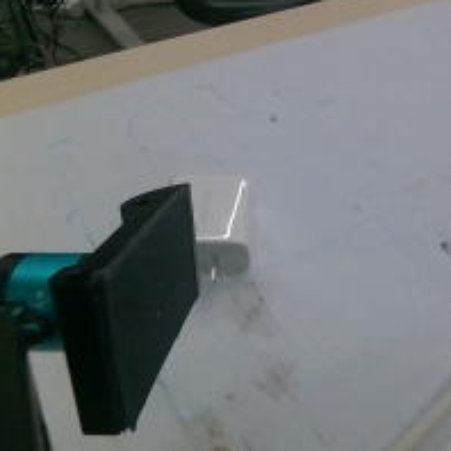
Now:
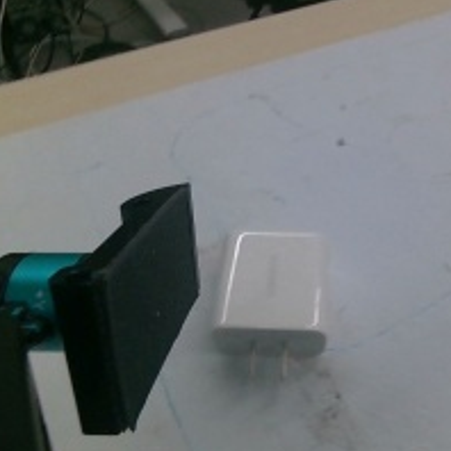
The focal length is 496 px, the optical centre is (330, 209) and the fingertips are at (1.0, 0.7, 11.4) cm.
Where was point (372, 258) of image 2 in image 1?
[295, 202]
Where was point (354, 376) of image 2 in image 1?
[275, 286]
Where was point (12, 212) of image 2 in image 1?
out of view
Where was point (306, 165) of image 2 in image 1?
[243, 136]
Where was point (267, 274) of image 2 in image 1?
[202, 205]
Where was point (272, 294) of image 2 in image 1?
[205, 219]
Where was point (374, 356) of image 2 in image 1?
[292, 272]
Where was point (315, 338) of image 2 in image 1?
[241, 251]
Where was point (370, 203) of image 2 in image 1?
[295, 163]
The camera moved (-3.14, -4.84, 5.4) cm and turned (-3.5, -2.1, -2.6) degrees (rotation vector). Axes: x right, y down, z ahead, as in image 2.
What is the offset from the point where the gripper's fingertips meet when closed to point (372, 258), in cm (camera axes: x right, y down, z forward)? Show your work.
Match in image 1: (295, 202)
Lens distortion: small
Corrected for the turn = (295, 202) rotated by (3.5, 2.1, 2.6) degrees = (314, 171)
Shift in y = 171 - 258 = -87 px
Pixels from centre = 171 - 209 = -38 px
Depth = (focal length · move down - pixels from centre · move ahead) / shift = (496 · (-4.84) - (-38) · 5.4) / (-87) = (-2400.64 - (-205.2)) / (-87) = -2195.44 / (-87) = 25.2 cm
Right of the camera = (x - centre x) · depth / focal length = (372 - 330) · 25.2 / 496 = 2.1 cm
Down from the camera = (y - centre y) · depth / focal length = (258 - 209) · 25.2 / 496 = 2.5 cm
Offset = (right, down, depth) - fingertips = (2.1, 2.5, 25.2) - (1.0, 0.7, 11.4) = (1.1, 1.8, 13.8) cm
Between the fingers? no
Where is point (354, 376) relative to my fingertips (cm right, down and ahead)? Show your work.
Match in image 1: (275, 286)
Lens distortion: small
Corrected for the turn = (275, 286) rotated by (3.5, 2.1, 2.6) degrees = (291, 253)
Shift in y = 253 - 376 = -123 px
Pixels from centre = 253 - 209 = 44 px
Depth = (focal length · move down - pixels from centre · move ahead) / shift = (496 · (-4.84) - 44 · 5.4) / (-123) = (-2400.64 - 237.6) / (-123) = -2638.24 / (-123) = 21.4 cm
Right of the camera = (x - centre x) · depth / focal length = (354 - 330) · 21.4 / 496 = 1.0 cm
Down from the camera = (y - centre y) · depth / focal length = (376 - 209) · 21.4 / 496 = 7.2 cm
Offset = (right, down, depth) - fingertips = (1.0, 7.2, 21.4) - (1.0, 0.7, 11.4) = (0.0, 6.5, 10.0) cm
Between the fingers? no
